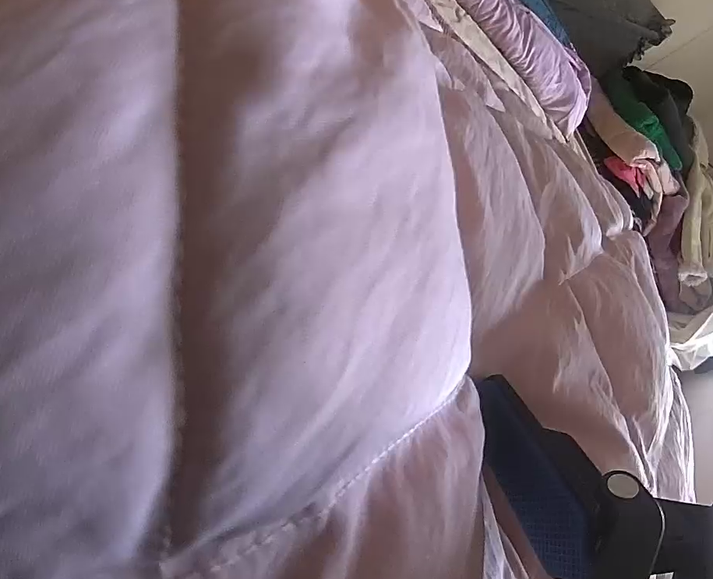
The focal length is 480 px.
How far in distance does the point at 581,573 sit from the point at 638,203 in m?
1.73

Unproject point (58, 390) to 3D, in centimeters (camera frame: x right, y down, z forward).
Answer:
(-3.9, 1.4, 5.4)

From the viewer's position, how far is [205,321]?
69 millimetres

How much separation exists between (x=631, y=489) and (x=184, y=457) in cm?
7.9

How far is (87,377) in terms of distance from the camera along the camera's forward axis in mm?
57

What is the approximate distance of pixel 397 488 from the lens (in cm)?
8.0

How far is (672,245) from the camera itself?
1.50 m

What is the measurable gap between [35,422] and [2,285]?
2.0 centimetres

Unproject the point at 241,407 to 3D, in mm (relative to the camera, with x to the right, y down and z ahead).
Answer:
(-16, 17, 67)

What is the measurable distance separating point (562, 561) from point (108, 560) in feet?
0.24

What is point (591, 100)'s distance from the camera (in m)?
1.57

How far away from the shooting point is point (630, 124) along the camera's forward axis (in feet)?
4.70

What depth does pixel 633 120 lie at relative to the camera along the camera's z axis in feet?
4.68

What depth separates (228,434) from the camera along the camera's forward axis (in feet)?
0.21

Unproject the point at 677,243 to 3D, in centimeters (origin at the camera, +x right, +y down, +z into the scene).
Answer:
(119.6, -13.6, 147.7)

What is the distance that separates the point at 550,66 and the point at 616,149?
0.62 metres

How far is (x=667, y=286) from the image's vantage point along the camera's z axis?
62.38 inches
